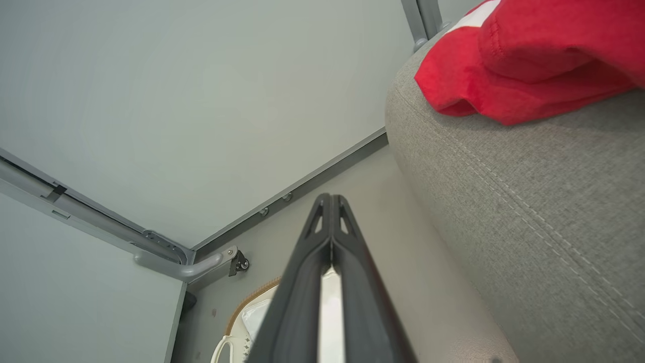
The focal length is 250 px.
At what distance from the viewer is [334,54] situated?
0.559 metres

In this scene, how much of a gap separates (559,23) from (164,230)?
3.125ft

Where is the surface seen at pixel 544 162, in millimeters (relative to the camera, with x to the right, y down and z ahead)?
(149, -12, 160)

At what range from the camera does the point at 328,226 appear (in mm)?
85

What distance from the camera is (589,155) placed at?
142 millimetres

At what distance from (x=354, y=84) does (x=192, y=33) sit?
369 mm

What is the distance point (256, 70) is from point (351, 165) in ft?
1.295

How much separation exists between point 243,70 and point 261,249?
1.706 feet

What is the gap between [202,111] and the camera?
0.585 meters

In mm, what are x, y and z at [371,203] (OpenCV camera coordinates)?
(130, 62, 651)

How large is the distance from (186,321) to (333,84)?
0.844 meters

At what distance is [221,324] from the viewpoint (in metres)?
0.683

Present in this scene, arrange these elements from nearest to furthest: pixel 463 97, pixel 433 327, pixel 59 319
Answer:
pixel 463 97 → pixel 433 327 → pixel 59 319

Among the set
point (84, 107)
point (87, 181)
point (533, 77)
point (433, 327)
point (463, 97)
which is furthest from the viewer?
point (87, 181)

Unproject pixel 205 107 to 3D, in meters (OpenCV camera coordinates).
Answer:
(-0.277, -0.174, 0.580)

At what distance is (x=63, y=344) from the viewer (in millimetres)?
450

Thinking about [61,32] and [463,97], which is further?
[61,32]

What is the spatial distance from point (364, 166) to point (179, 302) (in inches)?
26.71

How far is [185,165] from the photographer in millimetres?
663

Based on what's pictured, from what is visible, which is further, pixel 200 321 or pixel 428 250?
pixel 200 321

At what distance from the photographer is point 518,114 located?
0.567 feet

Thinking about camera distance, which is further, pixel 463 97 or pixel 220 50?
pixel 220 50

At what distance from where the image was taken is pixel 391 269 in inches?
20.29
